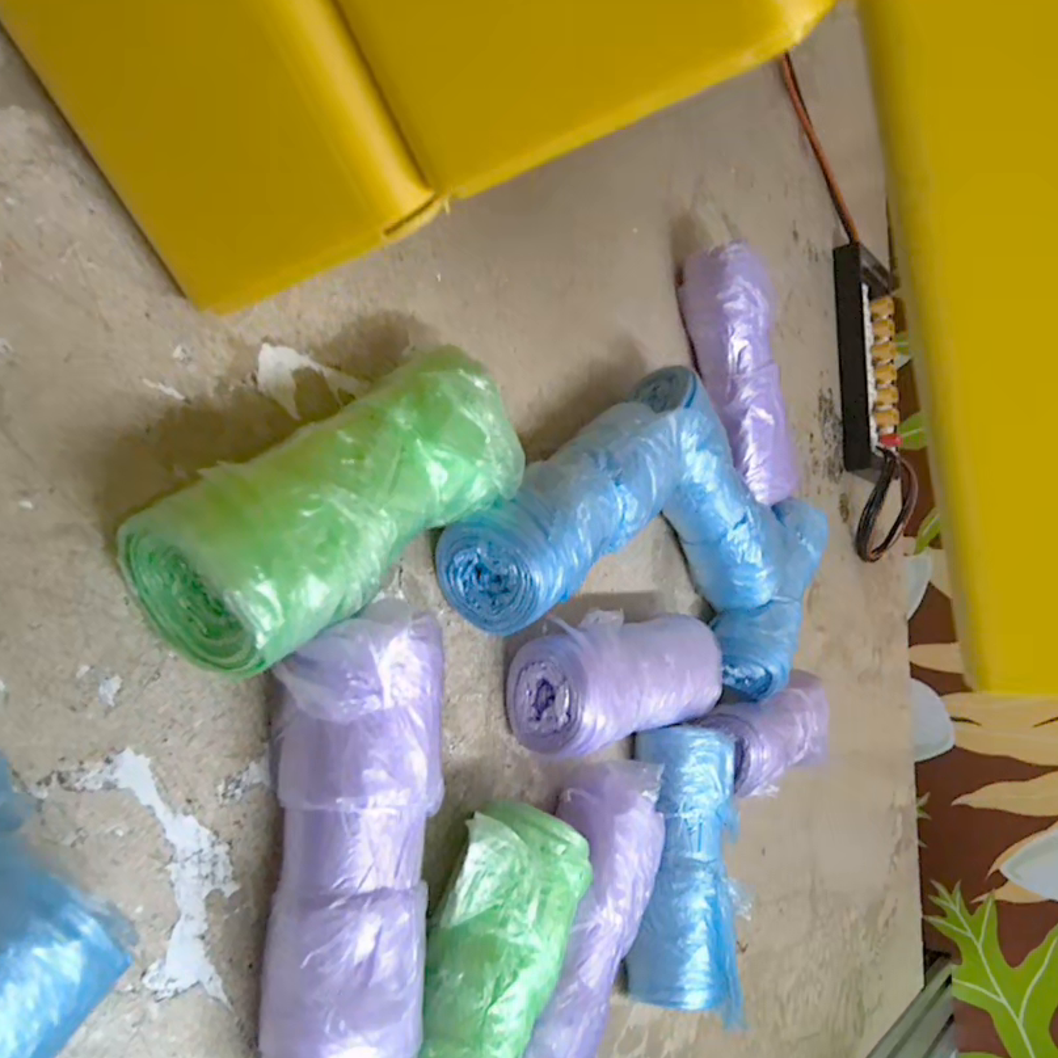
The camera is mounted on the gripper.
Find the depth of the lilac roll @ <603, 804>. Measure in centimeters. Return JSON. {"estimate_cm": 28.7}
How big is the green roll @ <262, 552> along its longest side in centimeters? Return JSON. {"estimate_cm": 10.1}
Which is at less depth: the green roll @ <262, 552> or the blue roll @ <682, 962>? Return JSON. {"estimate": "green roll"}
